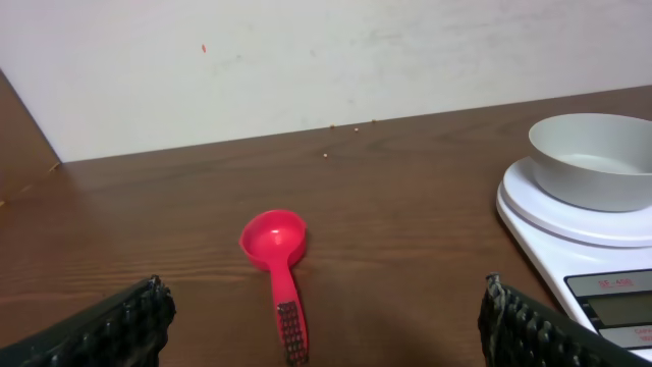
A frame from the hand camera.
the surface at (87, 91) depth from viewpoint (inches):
22.7
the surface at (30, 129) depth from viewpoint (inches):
23.7
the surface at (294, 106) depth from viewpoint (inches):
23.3
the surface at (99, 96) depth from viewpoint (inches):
22.9
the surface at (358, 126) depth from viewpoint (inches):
23.4
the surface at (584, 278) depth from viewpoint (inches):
9.7
